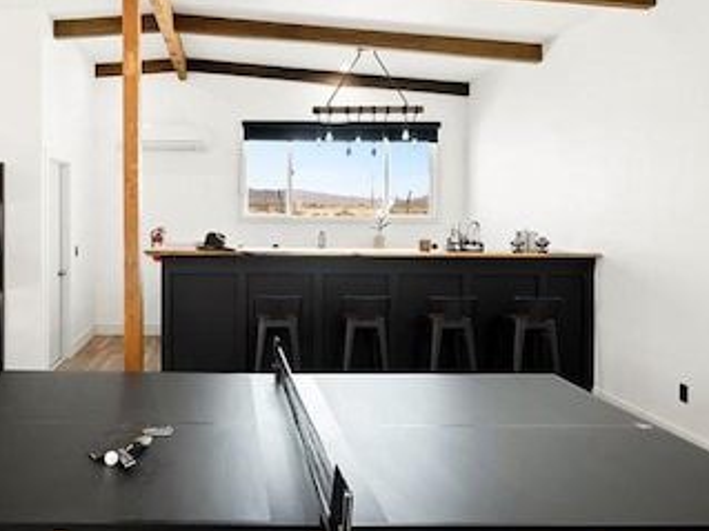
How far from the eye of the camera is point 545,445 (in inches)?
77.6

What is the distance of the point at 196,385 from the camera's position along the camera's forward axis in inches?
90.4

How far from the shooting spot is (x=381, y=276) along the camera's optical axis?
467 cm

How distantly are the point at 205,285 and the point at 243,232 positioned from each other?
295 centimetres

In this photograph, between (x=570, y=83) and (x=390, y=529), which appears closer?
(x=390, y=529)

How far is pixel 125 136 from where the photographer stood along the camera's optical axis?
371 centimetres

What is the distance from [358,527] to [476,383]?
1349 millimetres

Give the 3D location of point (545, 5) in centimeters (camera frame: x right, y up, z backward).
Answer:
(137, 195, -490)

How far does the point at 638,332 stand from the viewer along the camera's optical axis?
4.66 metres

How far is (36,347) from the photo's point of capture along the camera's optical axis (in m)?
4.77

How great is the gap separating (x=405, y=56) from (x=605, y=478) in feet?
18.3

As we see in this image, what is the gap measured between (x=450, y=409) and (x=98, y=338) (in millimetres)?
5416

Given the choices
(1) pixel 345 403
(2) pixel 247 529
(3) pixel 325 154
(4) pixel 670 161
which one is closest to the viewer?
(2) pixel 247 529

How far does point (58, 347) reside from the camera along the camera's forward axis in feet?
18.2

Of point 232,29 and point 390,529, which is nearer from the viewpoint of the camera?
point 390,529

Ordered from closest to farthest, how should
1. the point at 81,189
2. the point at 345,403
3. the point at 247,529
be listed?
the point at 247,529, the point at 345,403, the point at 81,189

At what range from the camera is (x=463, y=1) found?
191 inches

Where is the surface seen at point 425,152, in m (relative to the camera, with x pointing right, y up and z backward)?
(0.77, 1.36, -7.61)

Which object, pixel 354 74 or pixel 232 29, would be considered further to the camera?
pixel 354 74

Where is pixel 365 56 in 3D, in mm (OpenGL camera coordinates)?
(79, 2288, -6806)

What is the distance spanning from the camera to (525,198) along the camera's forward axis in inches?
245

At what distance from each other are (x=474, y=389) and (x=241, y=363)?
228cm

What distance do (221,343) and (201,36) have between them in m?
3.31
